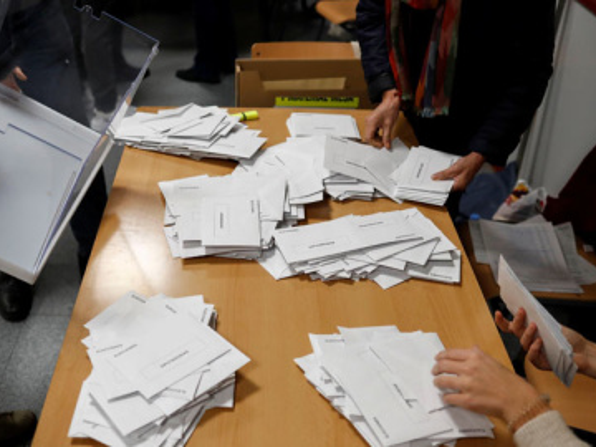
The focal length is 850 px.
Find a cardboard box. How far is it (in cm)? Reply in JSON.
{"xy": [300, 83], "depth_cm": 236.1}
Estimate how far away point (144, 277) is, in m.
1.59
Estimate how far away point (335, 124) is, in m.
2.06
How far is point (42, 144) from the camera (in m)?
1.59
